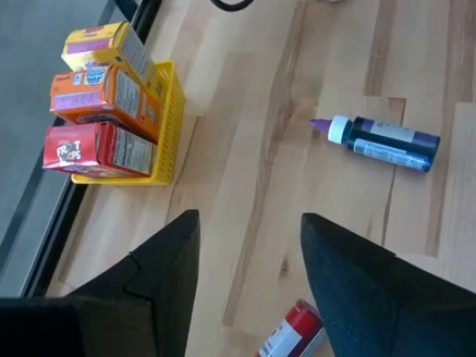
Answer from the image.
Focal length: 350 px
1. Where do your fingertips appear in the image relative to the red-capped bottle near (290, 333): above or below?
above
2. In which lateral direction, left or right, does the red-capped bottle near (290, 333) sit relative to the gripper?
right
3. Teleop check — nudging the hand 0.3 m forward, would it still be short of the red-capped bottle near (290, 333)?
no
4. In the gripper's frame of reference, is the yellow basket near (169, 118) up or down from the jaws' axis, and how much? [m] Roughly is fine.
down: 0.03 m
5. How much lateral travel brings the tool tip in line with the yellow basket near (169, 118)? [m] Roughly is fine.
left: 0.07 m
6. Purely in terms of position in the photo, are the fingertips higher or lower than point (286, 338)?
higher
